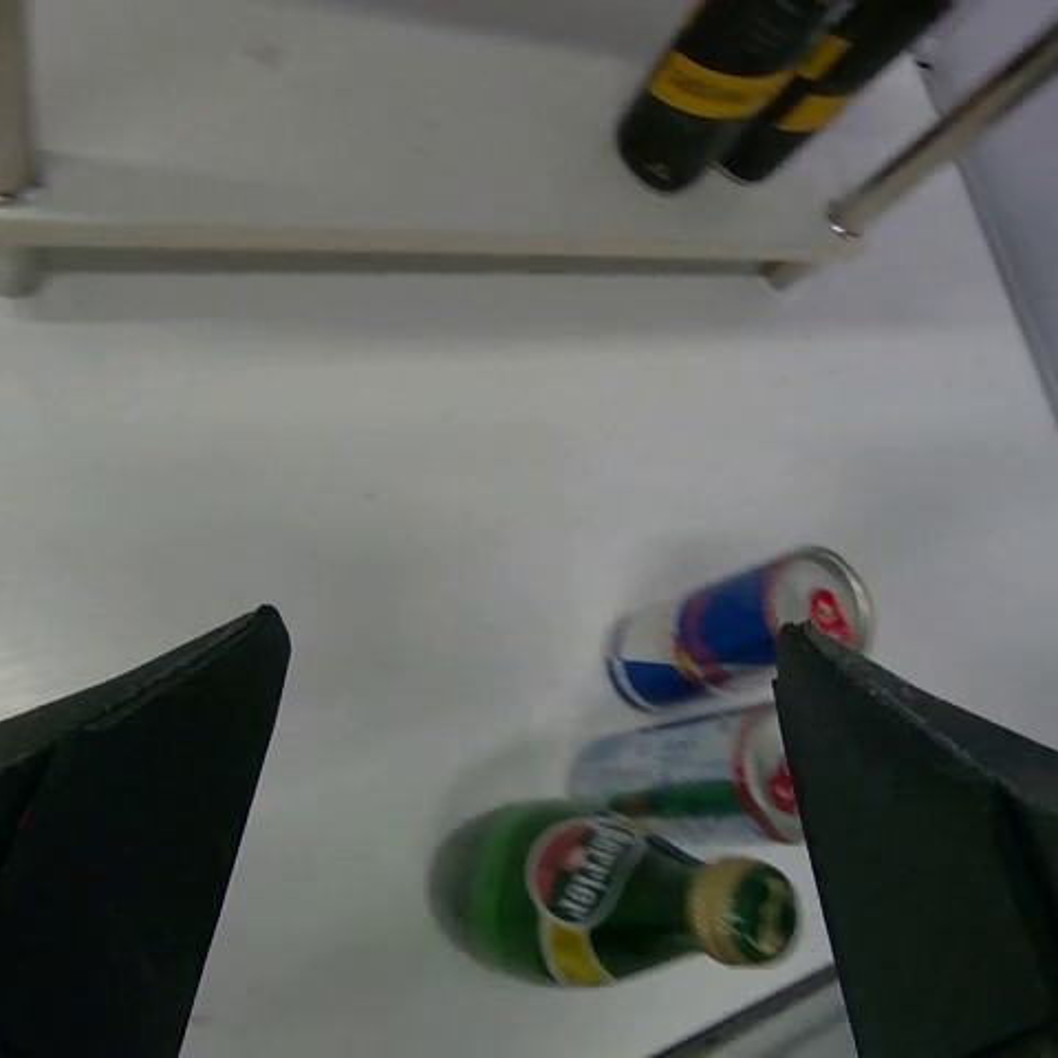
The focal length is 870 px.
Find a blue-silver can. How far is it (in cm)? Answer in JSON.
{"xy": [688, 649], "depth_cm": 38.3}
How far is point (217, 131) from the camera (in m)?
0.356
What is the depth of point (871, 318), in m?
0.643
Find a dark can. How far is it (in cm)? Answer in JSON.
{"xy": [728, 65], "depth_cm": 39.4}
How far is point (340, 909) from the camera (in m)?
0.352
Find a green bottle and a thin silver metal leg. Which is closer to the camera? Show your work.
Green bottle: pixel (556, 891), depth ≈ 28.0 cm
Thin silver metal leg: pixel (920, 164), depth ≈ 49.2 cm
Depths: 28.0 < 49.2
Closer to the camera: green bottle
